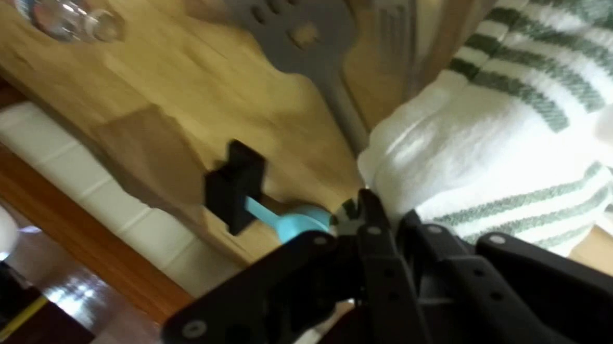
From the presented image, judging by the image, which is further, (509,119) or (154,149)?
(154,149)

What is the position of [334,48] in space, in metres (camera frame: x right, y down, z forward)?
(0.021, -0.092, 0.284)

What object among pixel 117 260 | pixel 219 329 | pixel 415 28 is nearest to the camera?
pixel 219 329

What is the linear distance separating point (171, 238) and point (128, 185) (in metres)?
0.11

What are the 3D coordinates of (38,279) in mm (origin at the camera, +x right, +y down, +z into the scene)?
(-368, 148, 527)

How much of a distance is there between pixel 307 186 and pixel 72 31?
27.6 centimetres

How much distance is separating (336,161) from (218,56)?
0.14m

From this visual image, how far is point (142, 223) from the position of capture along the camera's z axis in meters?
0.61

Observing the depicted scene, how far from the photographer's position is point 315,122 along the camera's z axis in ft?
1.11

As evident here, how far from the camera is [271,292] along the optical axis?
9.6 centimetres

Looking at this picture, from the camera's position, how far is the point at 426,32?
248mm

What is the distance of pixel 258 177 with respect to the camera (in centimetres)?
40.7

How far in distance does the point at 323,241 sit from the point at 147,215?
1.867ft

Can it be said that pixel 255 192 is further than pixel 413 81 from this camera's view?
Yes

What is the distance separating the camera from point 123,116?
48.5 cm

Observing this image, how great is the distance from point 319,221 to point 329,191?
32 mm

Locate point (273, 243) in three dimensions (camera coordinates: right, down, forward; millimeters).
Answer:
(-42, 92, 489)

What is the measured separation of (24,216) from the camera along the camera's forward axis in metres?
0.39

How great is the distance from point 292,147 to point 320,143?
0.03 meters

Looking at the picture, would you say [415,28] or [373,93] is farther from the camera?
[373,93]

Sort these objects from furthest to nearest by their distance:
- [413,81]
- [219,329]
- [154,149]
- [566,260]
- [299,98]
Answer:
[154,149] → [299,98] → [413,81] → [566,260] → [219,329]

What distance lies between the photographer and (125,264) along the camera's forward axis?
0.39m

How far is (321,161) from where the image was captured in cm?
36.3
